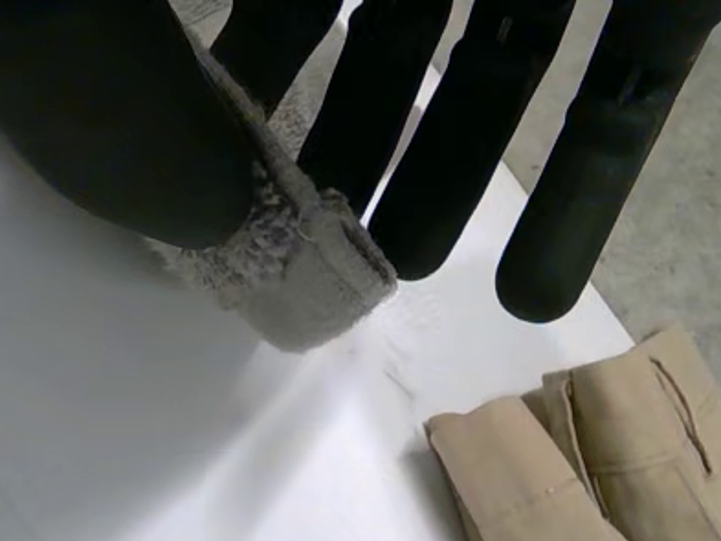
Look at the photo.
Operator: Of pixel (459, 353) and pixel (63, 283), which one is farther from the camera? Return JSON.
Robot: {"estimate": "pixel (459, 353)"}
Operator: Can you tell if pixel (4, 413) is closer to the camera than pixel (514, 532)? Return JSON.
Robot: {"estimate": true}
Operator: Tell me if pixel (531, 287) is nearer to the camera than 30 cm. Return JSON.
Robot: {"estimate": true}
